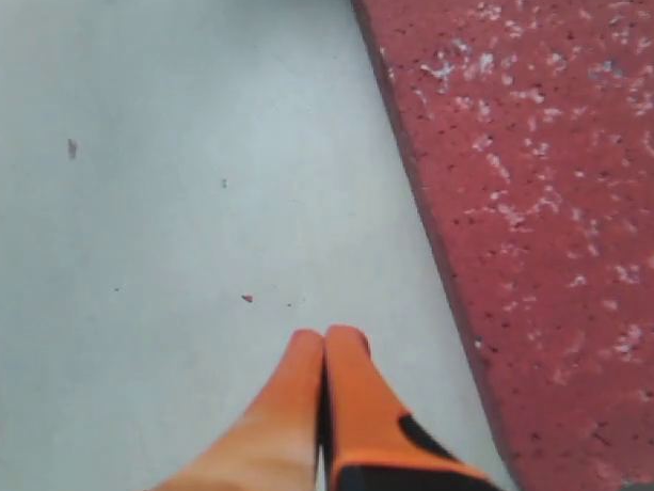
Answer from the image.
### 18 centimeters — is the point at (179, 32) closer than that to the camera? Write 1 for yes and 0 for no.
0

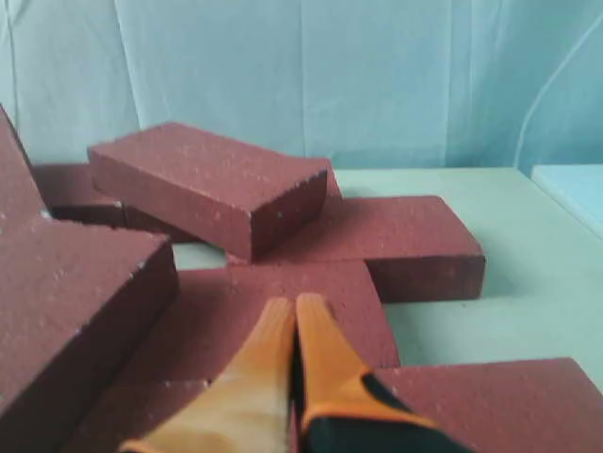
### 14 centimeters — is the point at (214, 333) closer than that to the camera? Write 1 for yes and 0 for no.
0

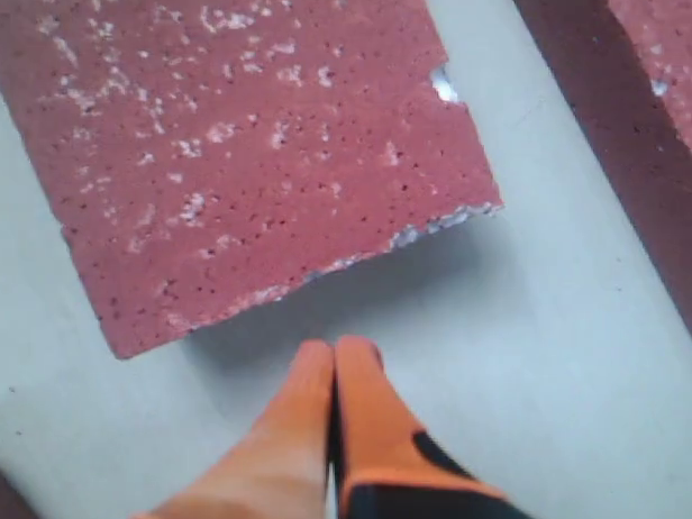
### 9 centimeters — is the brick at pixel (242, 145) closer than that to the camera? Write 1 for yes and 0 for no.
0

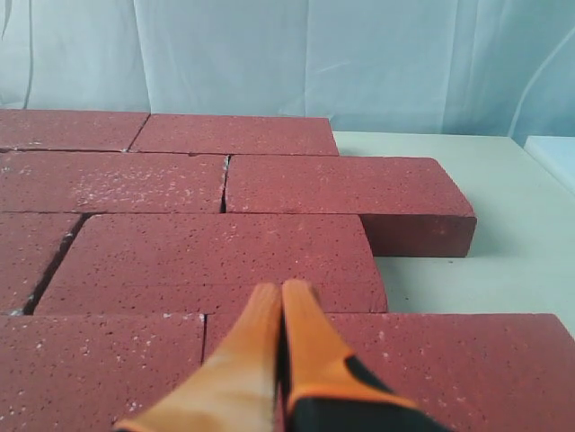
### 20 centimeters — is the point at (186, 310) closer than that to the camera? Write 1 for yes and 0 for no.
0

